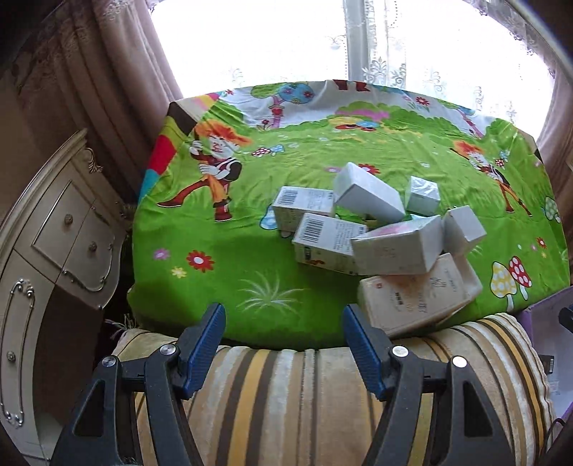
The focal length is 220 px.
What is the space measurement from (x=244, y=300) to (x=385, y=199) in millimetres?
188

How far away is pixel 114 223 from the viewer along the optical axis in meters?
0.531

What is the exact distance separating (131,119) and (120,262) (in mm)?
416

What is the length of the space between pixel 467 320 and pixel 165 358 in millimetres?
279

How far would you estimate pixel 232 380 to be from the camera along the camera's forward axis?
0.451ft

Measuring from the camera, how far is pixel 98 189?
45.4 centimetres

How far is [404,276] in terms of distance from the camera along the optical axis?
165mm

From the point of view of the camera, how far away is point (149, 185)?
27.7 cm

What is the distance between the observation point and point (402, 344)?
160 mm

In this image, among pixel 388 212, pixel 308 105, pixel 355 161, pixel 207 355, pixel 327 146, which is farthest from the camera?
pixel 308 105

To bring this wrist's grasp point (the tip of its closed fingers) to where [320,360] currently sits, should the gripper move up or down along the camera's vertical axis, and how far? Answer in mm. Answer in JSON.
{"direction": "down", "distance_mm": 53}

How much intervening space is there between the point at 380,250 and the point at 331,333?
0.093 m

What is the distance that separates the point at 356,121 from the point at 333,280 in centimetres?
42.0

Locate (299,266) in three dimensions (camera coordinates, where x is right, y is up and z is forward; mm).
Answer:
(18, -20, 245)

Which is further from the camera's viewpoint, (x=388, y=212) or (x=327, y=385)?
(x=388, y=212)

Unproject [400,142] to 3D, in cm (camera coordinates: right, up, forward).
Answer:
(24.6, 22.2, 37.8)

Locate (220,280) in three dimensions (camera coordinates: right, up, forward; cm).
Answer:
(-7.2, -3.7, 24.6)

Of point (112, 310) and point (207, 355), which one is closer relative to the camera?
point (207, 355)

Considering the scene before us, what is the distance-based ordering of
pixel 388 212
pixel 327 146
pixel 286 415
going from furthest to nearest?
pixel 327 146, pixel 388 212, pixel 286 415

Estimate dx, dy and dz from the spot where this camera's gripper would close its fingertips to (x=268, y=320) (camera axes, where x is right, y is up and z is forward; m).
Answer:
(-0.015, -0.038, 0.085)

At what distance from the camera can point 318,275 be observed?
0.235m

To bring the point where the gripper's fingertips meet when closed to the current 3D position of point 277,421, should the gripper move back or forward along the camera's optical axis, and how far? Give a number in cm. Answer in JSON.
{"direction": "back", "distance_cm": 2.2}

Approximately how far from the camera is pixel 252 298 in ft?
0.757

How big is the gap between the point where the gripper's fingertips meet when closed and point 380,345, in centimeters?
6.6

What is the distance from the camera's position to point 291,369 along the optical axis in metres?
0.146

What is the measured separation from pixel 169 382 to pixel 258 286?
18.1 cm

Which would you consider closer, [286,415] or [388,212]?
[286,415]
